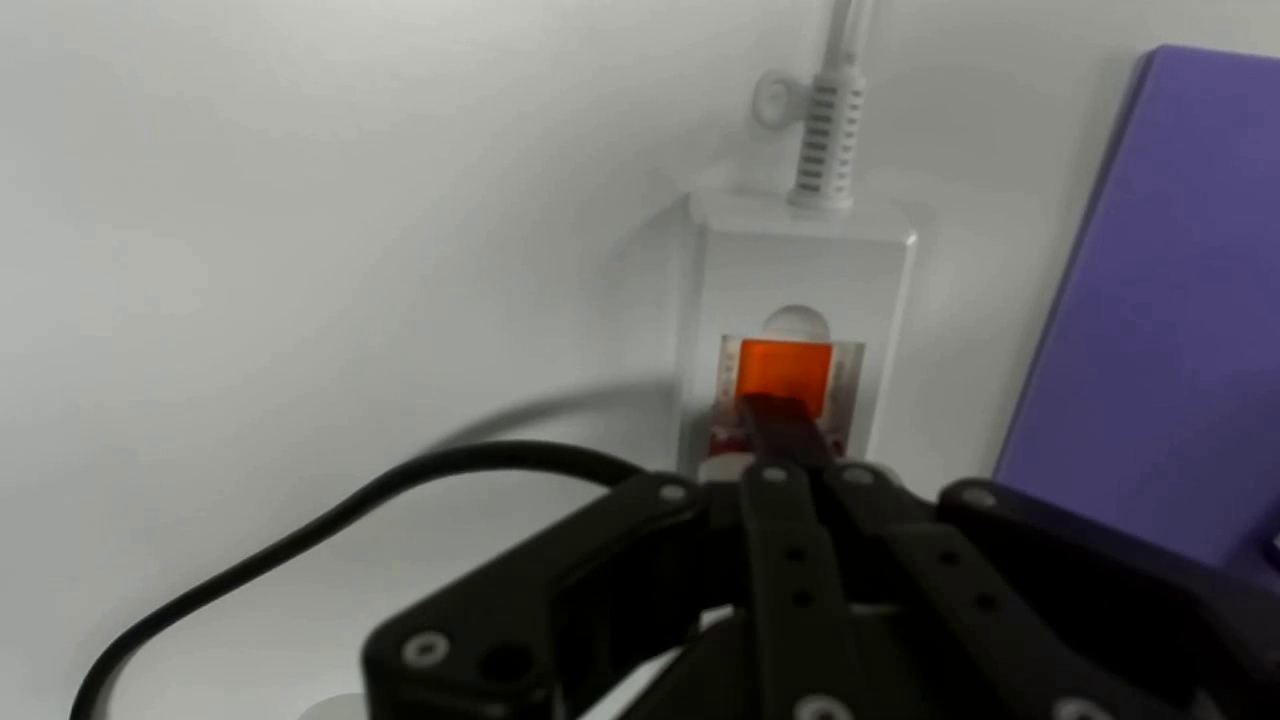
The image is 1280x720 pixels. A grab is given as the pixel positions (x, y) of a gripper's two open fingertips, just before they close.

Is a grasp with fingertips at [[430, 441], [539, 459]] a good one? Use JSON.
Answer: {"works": false, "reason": "too_narrow"}

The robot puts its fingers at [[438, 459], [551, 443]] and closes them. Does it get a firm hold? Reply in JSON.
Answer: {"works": false, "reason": "too_narrow"}

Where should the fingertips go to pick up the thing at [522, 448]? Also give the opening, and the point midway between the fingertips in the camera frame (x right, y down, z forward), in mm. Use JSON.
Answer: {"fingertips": [[413, 418], [458, 499]], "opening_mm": 30, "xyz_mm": [-62, 30, 222]}

